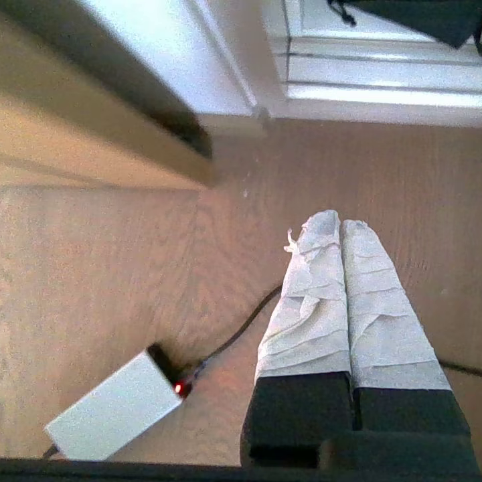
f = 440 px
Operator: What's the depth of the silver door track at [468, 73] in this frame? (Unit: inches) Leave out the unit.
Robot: 24.7
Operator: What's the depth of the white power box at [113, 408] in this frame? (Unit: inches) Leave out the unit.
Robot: 26.5
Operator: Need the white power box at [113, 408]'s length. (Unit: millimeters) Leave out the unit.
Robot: 220
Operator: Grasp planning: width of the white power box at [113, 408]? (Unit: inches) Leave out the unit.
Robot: 4.0
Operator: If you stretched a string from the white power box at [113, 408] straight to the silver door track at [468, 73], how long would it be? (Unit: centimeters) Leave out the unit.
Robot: 73.8
